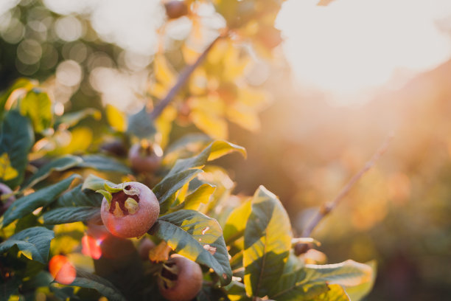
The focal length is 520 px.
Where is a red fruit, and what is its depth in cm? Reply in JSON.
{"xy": [130, 210], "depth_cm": 31.4}
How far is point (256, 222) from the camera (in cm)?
36.3
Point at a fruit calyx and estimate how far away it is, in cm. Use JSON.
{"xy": [121, 199], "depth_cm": 32.1}
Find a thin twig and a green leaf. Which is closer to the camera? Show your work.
Thin twig: pixel (345, 189), depth: about 39.8 cm
Green leaf: pixel (265, 243), depth: about 36.2 cm
Compare the depths: 36.2 < 39.8
Closer: green leaf
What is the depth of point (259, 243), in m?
0.36
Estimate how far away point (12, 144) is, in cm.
43.7
